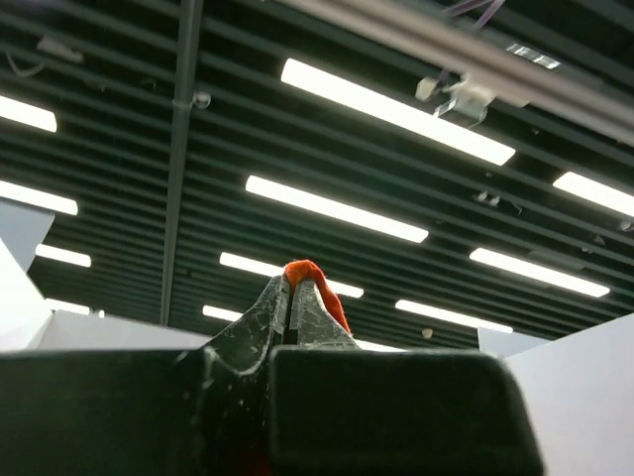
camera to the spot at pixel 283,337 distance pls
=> 0.09 meters
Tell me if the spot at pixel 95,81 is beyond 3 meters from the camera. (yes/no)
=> no
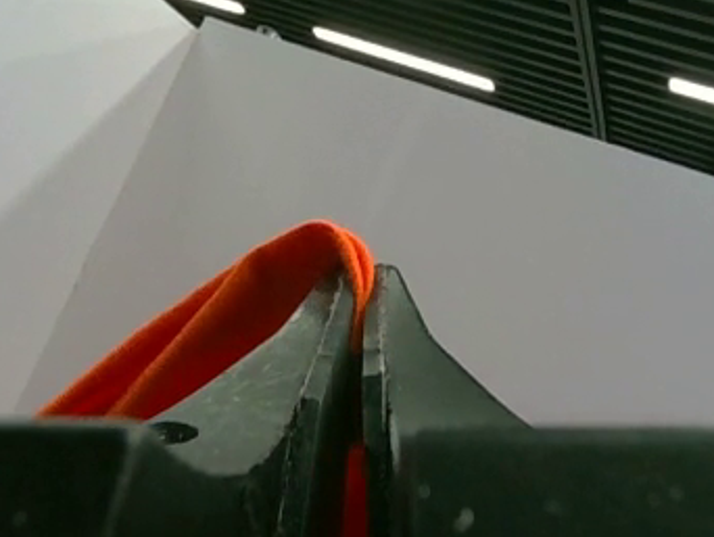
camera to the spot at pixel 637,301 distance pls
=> 0.99 meters
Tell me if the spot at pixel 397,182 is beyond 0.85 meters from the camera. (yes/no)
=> yes
